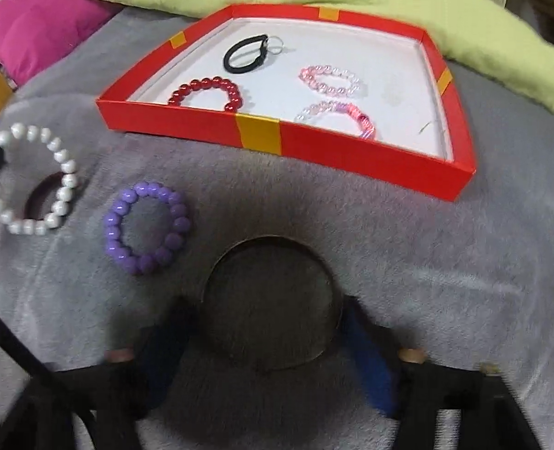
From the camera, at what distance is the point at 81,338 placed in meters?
0.11

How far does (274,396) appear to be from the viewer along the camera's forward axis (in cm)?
10.1

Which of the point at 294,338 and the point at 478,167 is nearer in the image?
the point at 294,338

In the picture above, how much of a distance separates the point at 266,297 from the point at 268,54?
0.23m

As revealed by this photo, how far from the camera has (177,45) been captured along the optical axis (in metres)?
0.24

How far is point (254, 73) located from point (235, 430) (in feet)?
0.81

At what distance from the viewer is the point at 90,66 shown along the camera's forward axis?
0.914 ft

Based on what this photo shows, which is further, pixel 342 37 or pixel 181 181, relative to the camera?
pixel 342 37

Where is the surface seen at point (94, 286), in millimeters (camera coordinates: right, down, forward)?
(-97, 33, 126)

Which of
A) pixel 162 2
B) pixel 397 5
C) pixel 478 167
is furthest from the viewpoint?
pixel 162 2

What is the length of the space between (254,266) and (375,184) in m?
0.09

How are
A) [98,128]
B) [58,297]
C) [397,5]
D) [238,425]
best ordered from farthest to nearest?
[397,5] > [98,128] > [58,297] > [238,425]

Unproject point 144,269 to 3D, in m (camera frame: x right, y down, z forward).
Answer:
(-0.065, 0.022, 0.126)

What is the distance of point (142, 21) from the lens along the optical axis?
34.8 cm

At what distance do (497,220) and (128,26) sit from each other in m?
0.56

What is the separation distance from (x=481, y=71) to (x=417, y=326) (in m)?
0.36

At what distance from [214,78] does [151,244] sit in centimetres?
14.1

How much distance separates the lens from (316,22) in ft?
0.96

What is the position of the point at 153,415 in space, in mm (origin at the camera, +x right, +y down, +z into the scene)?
(-53, 84, 94)

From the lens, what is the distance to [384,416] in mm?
94

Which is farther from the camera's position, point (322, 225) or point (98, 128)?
point (98, 128)

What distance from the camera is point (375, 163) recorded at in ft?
0.48

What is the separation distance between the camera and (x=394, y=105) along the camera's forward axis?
195 millimetres
